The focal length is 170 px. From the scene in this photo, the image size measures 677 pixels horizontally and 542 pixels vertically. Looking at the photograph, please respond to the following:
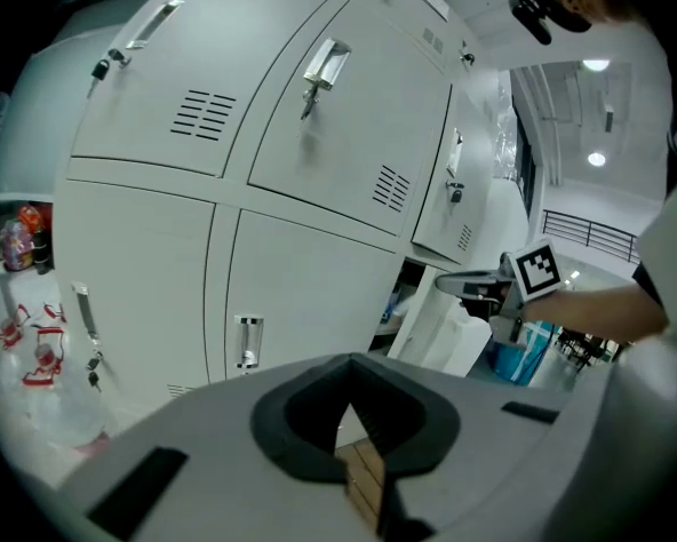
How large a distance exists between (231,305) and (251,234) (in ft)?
0.339

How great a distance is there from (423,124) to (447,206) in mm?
176

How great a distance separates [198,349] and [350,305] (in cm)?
26.4

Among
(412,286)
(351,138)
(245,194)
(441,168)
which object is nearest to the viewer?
(245,194)

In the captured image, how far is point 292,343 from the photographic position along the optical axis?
282 mm

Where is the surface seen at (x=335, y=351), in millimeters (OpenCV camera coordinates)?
(-7, 164, 332)

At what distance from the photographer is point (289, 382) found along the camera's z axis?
0.070 m

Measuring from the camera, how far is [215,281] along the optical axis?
0.660 ft

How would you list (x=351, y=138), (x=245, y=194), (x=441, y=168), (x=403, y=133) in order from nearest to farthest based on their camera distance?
1. (x=245, y=194)
2. (x=351, y=138)
3. (x=403, y=133)
4. (x=441, y=168)

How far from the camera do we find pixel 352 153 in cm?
22.1

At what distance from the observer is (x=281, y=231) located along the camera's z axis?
0.718 feet

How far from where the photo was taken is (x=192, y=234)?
0.173 meters

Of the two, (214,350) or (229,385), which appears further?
(214,350)

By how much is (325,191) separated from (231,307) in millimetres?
207

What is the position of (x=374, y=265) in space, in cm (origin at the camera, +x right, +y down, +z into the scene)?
(6.4, -0.9, 30.2)

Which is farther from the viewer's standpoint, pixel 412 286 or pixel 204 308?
pixel 412 286

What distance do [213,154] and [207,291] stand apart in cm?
17.0

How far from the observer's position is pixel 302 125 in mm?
182

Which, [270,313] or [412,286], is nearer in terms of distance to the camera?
[270,313]

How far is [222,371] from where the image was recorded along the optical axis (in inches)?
9.51

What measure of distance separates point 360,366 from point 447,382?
4.8cm

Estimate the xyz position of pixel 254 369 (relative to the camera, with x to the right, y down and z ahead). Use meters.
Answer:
(-0.151, 0.176, 0.267)

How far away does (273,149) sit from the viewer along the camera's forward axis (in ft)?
0.592
